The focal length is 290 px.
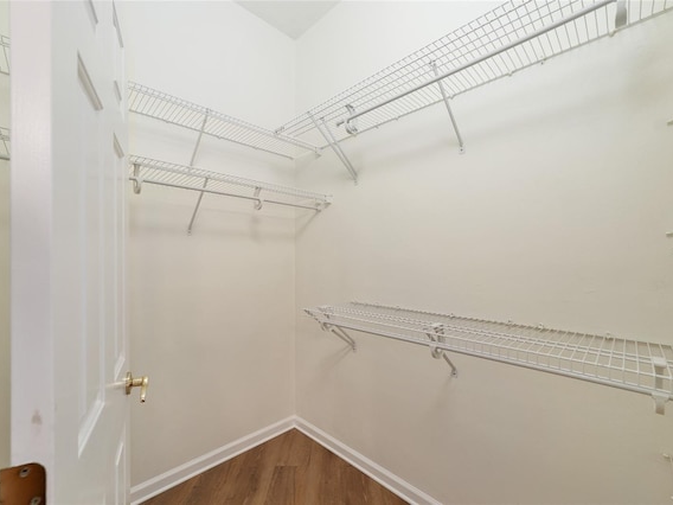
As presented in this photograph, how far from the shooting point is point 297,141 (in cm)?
168

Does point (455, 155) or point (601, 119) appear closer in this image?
point (601, 119)

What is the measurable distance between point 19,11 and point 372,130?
4.69 ft

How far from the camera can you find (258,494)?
141cm

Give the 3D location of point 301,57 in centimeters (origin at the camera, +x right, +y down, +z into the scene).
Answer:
(-24, -134, 198)

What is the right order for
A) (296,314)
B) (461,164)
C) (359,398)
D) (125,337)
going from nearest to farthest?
(125,337) → (461,164) → (359,398) → (296,314)

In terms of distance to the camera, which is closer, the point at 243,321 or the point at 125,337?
the point at 125,337

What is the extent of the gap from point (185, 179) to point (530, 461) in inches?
77.6

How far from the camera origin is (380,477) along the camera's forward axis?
4.92ft

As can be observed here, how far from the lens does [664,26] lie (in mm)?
841

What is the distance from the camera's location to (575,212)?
98cm

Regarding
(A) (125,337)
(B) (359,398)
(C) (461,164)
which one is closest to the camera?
(A) (125,337)

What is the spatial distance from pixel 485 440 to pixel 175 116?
2085 millimetres

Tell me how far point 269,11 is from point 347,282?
1742 mm

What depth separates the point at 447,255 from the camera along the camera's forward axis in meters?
1.28

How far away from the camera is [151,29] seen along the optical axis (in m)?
1.40

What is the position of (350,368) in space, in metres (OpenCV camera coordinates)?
(0.08, 0.66, 1.66)

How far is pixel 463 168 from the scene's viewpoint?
48.5 inches

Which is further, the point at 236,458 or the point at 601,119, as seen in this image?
the point at 236,458

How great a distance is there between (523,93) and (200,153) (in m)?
1.53

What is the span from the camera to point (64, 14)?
350 millimetres

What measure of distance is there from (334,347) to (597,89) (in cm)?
161

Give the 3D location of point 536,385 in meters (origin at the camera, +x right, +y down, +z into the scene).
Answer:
(0.73, 0.49, 1.06)
